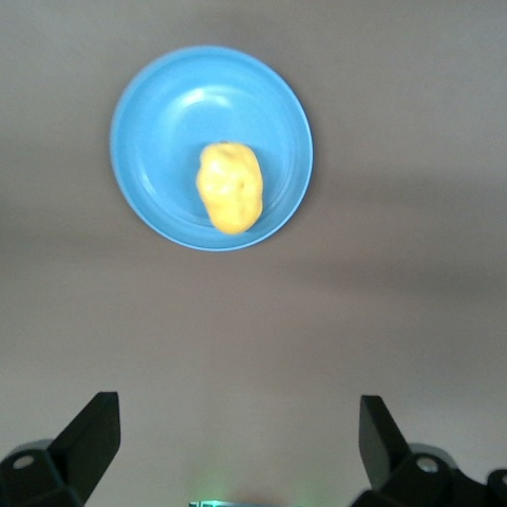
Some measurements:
How far is the plate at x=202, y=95 displaced sideways from the gripper fingers in centimetres? -> 5.3 centimeters to the left.
how far forward must the claw go to be level with the plate
In centimetres, please. -> 26.1 centimeters or so.
What vertical correction in the tool frame aligns the tool tip with the plate in centimetres? -> Around 18.8 centimeters up, I think.
